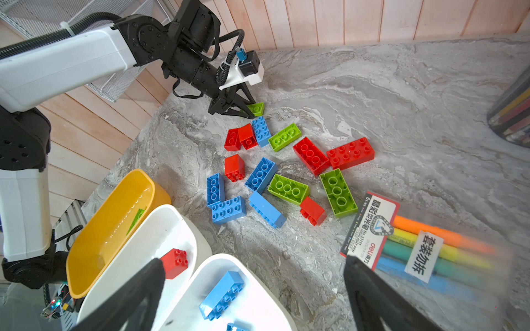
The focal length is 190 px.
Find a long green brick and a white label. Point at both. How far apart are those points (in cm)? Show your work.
Long green brick: at (335, 186), depth ~ 28.2 cm
White label: at (428, 246), depth ~ 21.0 cm
Difference in the image plane ~ 9.1 cm
Depth difference = 28.2 - 21.0 = 7.2 cm
Distance = sqrt(difference in the image plane**2 + depth difference**2) = sqrt(9.1**2 + 7.2**2) = 11.6 cm
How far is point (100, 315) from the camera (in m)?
0.061
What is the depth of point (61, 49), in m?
0.256
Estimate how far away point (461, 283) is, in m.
0.192
